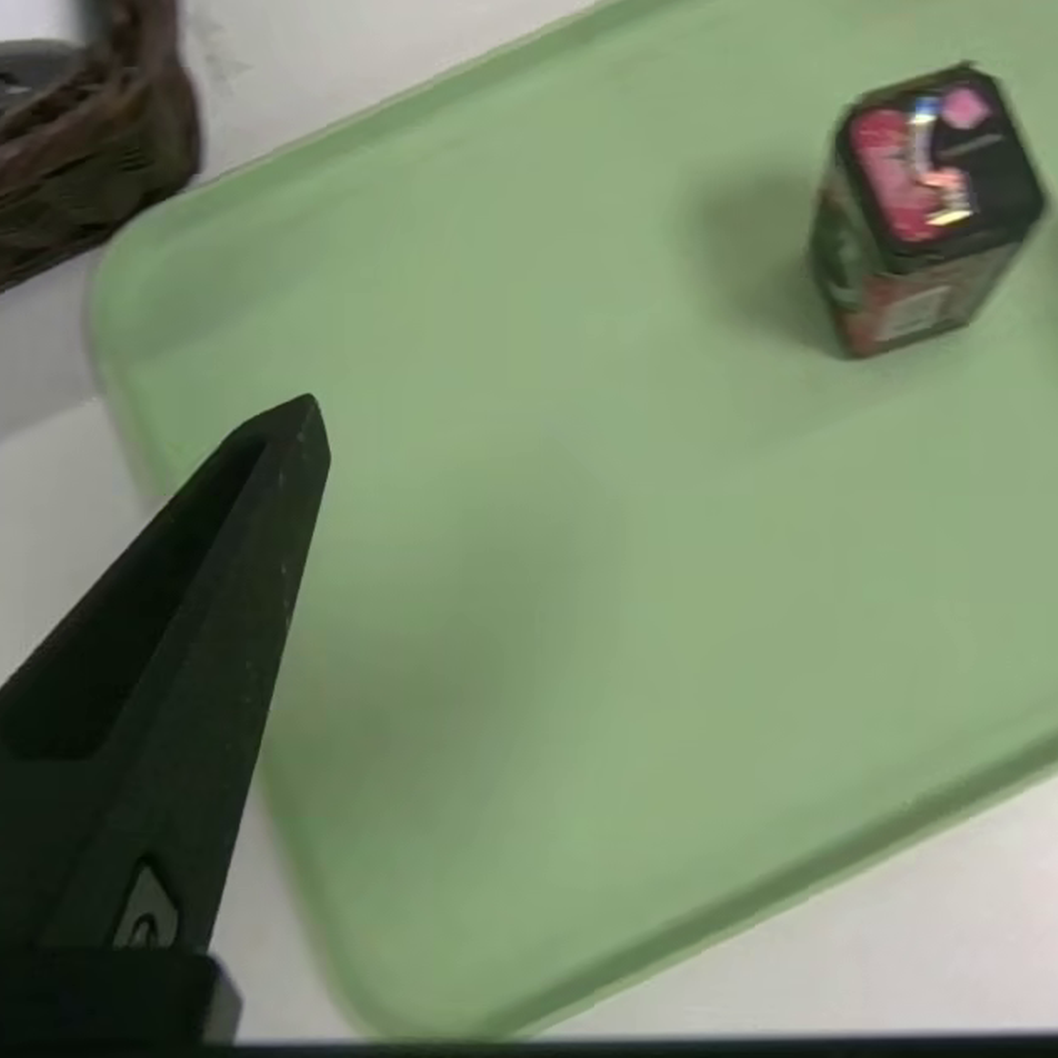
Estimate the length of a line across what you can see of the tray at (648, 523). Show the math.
True size ≈ 27.4 cm
Edge pixels: (596, 7), (965, 810)
Apparent size = sqrt((965 - 596)^2 + (810 - 7)^2) = 884 px
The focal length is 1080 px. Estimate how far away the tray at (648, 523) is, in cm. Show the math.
Distance from the camera = focal length * true size / apparent size = 1080 * 27.4 / 884 = 33.5 cm
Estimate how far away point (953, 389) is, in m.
0.32
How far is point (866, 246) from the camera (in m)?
0.27
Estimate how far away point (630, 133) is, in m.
0.35
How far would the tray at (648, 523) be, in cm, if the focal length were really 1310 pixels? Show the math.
Distance from the camera = focal length * true size / apparent size = 1310 * 27.4 / 884 = 40.6 cm
